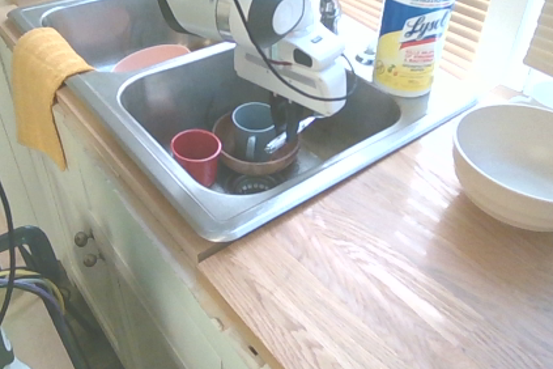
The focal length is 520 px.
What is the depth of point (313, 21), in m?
0.712
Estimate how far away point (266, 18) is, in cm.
60.1
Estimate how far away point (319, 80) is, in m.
0.708
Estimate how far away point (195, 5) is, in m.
0.634
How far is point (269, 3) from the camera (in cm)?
59.6
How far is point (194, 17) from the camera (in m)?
0.644
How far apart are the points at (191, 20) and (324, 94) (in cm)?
21.1
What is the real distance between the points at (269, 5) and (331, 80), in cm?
16.2
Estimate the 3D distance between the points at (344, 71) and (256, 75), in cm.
15.0
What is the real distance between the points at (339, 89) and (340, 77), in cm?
1.7
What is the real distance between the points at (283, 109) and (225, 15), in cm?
25.1
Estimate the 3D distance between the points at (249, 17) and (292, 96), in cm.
20.8
